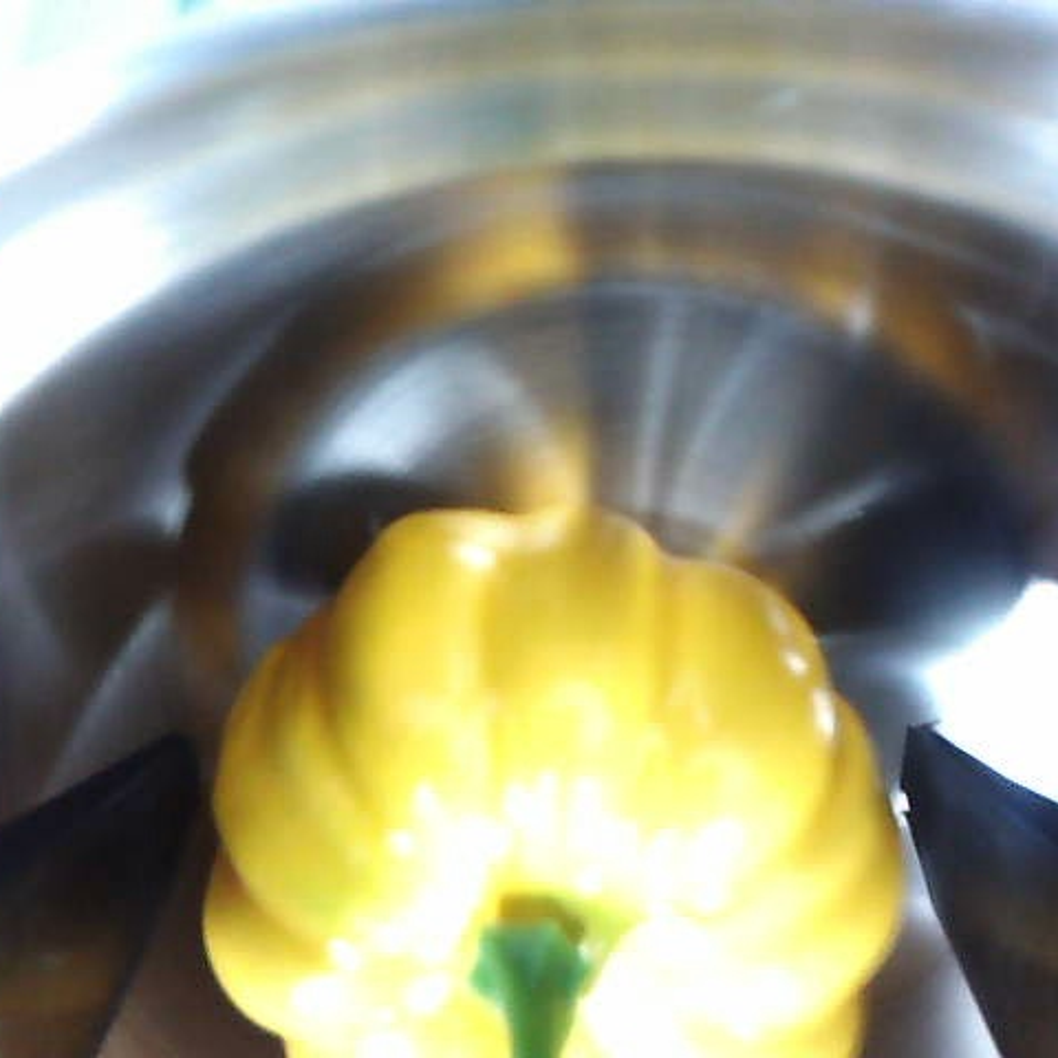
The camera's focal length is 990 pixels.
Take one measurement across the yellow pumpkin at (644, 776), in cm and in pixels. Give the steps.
True size ≈ 6.6 cm
Edge pixels: (217, 776), (880, 776)
Size in the image = 880 − 217 = 663 px
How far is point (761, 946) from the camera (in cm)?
9.5
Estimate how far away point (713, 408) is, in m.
0.122
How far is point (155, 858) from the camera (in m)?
0.111
